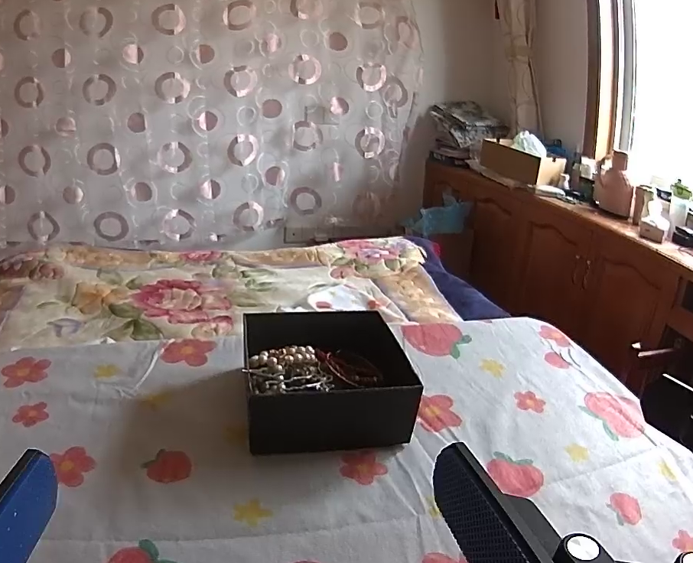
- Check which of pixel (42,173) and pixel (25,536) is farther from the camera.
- pixel (42,173)
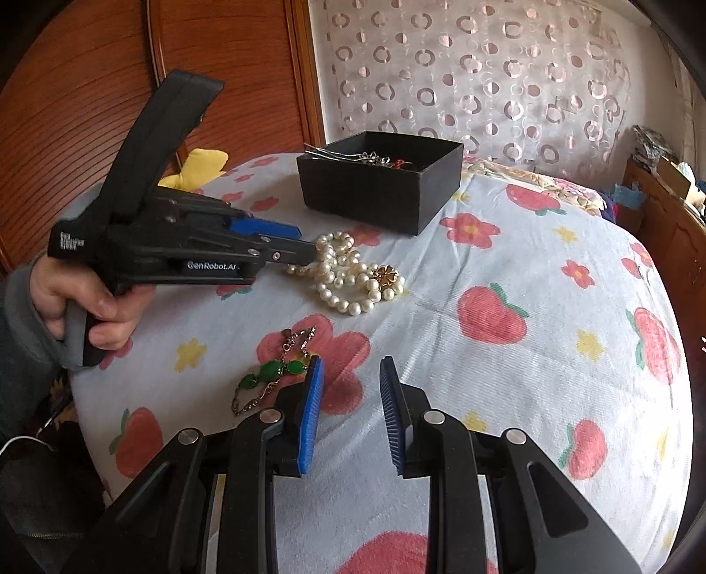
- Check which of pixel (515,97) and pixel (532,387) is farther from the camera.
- pixel (515,97)
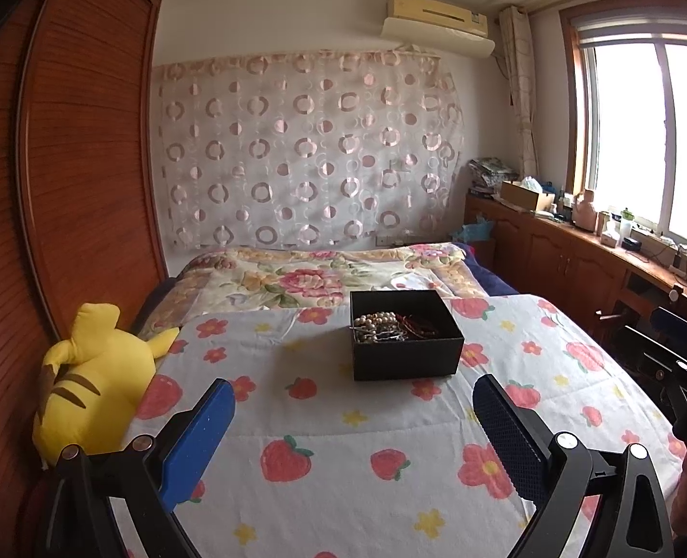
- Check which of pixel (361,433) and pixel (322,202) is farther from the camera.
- pixel (322,202)
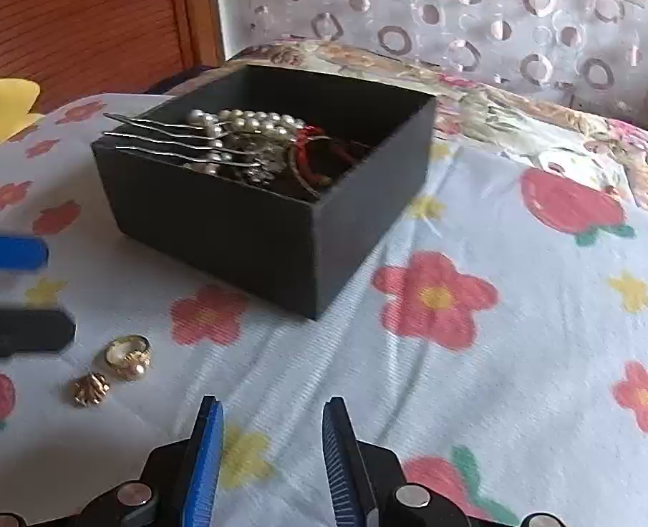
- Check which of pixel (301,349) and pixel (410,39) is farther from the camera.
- pixel (410,39)
